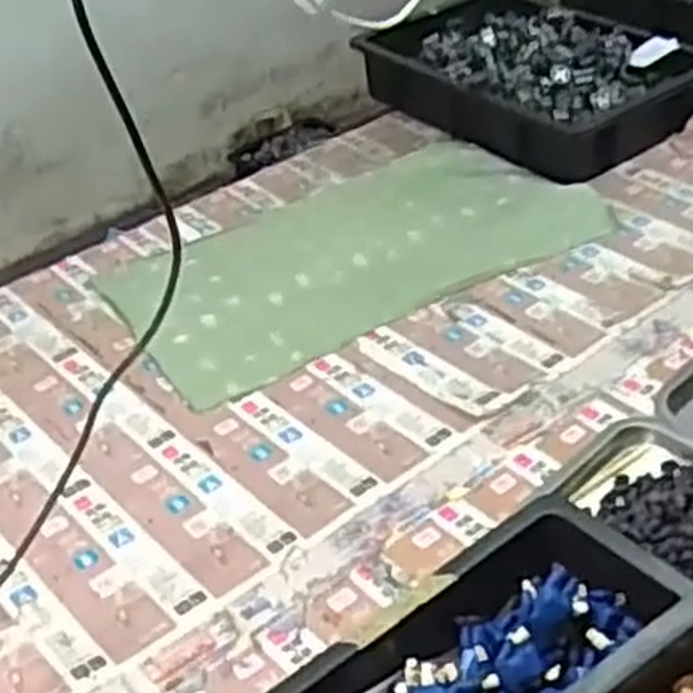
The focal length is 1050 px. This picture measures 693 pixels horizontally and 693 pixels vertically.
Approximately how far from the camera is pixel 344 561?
90.6cm

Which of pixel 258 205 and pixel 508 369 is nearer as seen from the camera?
pixel 508 369

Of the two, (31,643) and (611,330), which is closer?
(31,643)

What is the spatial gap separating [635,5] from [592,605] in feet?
4.313

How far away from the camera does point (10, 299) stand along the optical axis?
50.44 inches

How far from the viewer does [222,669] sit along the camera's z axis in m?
0.825

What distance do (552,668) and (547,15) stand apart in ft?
3.891

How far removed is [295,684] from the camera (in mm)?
699

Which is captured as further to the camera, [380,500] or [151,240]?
[151,240]

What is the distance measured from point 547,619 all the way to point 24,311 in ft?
2.562

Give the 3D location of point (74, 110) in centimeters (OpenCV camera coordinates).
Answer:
(-66.0, -57.2, 261.0)

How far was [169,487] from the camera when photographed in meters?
1.005

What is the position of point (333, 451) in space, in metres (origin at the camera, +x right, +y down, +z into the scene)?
(-0.013, 0.102, 1.024)

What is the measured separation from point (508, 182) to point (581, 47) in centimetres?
30.6

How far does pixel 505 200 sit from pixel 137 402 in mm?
571

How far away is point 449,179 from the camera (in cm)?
144.6

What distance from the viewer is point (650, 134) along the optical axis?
147.9cm

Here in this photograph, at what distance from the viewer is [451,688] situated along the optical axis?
0.703 m

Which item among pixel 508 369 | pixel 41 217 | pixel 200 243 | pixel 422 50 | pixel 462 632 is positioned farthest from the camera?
pixel 41 217

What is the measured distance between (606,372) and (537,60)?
2.138ft

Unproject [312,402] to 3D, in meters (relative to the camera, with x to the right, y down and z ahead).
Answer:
(-0.035, 0.059, 1.092)

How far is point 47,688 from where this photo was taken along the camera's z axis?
0.820 metres

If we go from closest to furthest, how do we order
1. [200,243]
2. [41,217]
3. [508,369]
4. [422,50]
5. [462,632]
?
[462,632]
[508,369]
[200,243]
[422,50]
[41,217]
